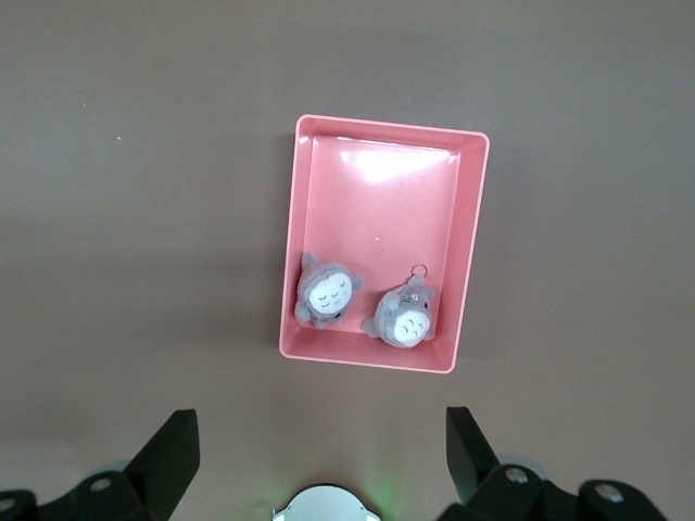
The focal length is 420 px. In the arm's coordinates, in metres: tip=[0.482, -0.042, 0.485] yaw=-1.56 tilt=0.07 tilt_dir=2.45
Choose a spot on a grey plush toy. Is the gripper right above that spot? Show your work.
Grey plush toy: pixel (327, 288)
Spot straight below the gripper: (354, 247)
Offset right in the image ≈ -0.037 m
Offset up in the image ≈ -0.049 m
Image right, in the arm's axes = (cos(yaw), sin(yaw)) = (cos(-1.56), sin(-1.56)) = (0.011, -1.000)
Image up, in the arm's axes = (-sin(yaw), cos(yaw)) = (1.000, 0.011)
Move = offset right * image right + offset up * image up = -0.037 * (0.011, -1.000) + (-0.049) * (1.000, 0.011) = (-0.049, 0.036) m
New position = tip + move = (0.482, -0.042) + (-0.049, 0.036) = (0.433, -0.006) m
Length of the move = sqrt((-0.049)^2 + 0.036^2) = 0.061 m
Lined up (within 0.02 m)? 0.061 >= 0.02, so no
